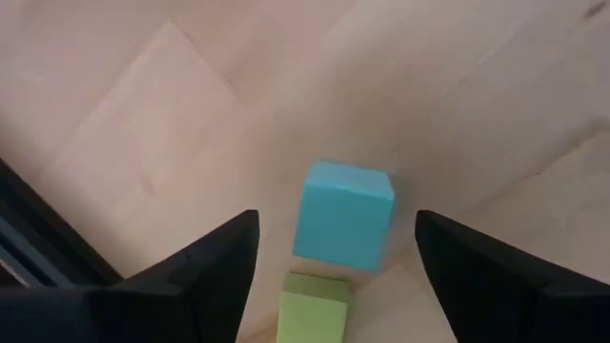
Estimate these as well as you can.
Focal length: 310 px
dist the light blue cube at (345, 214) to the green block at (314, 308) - 5 cm.
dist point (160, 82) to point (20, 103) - 7 cm.
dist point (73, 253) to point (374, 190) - 15 cm.
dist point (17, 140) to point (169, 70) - 9 cm.
